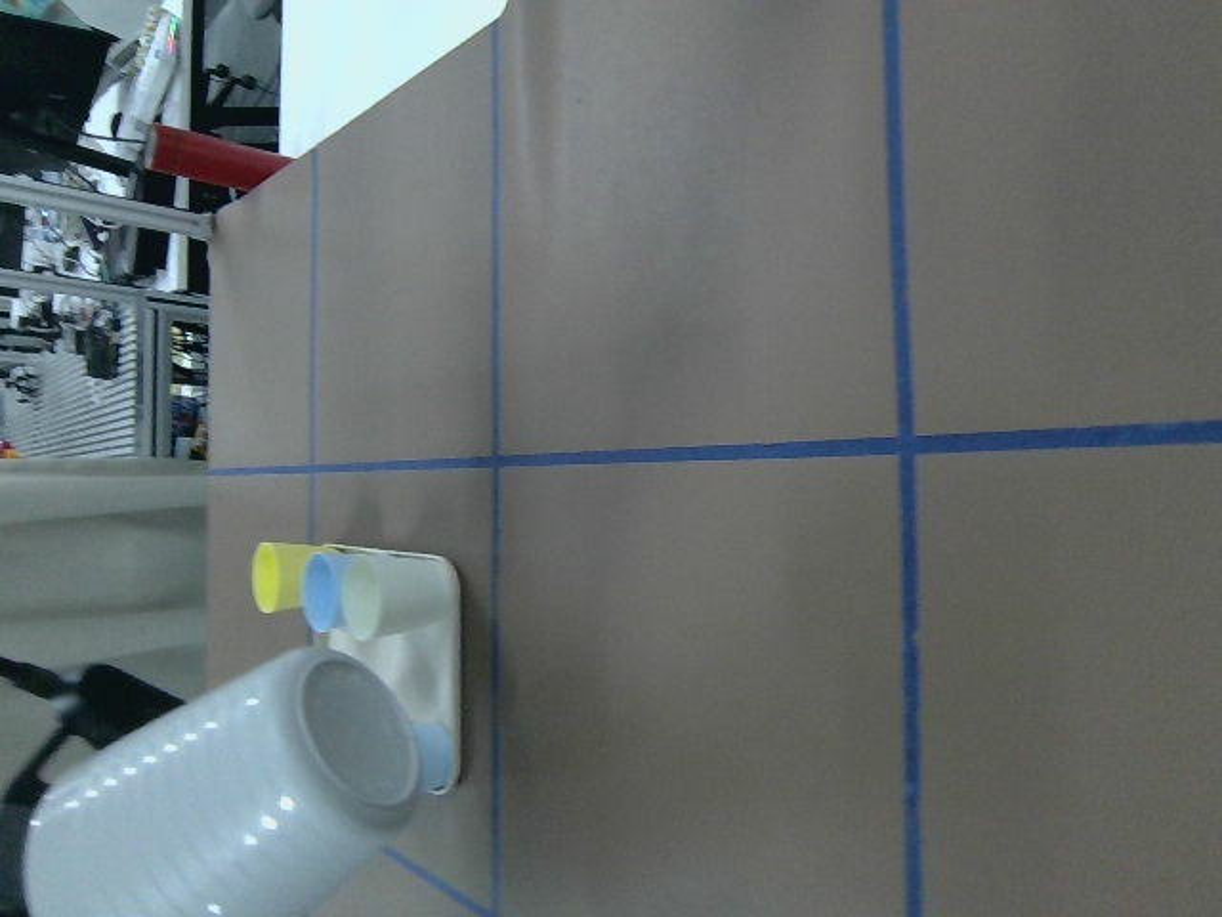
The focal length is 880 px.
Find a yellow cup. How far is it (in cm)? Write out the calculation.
Location: (277, 564)
Edges: (292, 543), (292, 608)
Span in pixels = 608 − 543 = 65 px
Real span ≈ 7.0 cm
Distance = focal length × real span / span in pixels = 880 × 7.0 / 65 = 94.8 cm
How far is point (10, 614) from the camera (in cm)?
170.3
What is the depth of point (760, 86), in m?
0.564
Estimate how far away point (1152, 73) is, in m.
0.395
